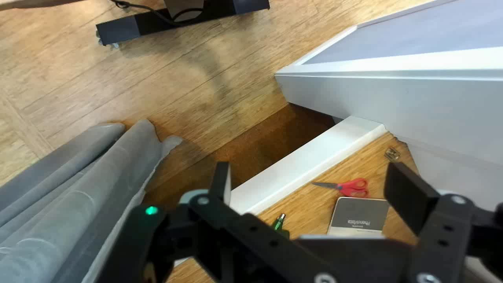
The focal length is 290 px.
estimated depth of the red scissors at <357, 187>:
62 cm
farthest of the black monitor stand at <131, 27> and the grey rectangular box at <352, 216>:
the black monitor stand
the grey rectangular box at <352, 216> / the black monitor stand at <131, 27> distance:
96 cm
